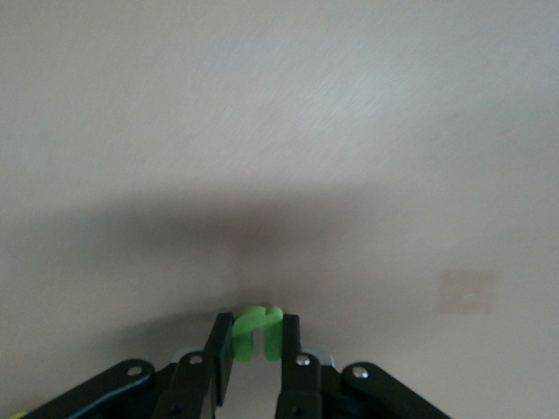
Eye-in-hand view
Pixel [152, 104] — depth?
[A] 16 cm [B] 29 cm
A
What is the Euclidean distance between pixel [483, 377] and pixel [169, 99]?
[A] 22 cm [B] 35 cm
A
How far off is pixel [152, 104] from pixel [22, 381]?
[A] 2 cm [B] 8 cm [C] 5 cm [D] 16 cm
D
How much is the distance from pixel [311, 255] to pixel [145, 175]?
[A] 9 cm [B] 19 cm
A
How much distance separates the camera from pixel [483, 377]?
[A] 18 cm [B] 8 cm
A
